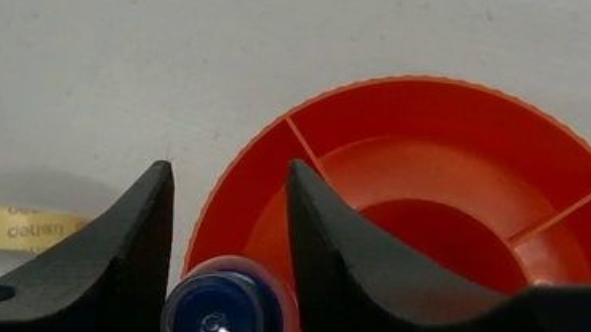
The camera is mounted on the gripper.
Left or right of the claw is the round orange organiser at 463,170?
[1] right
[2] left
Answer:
[1]
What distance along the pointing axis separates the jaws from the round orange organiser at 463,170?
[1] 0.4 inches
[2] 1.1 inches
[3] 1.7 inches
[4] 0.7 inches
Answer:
[3]
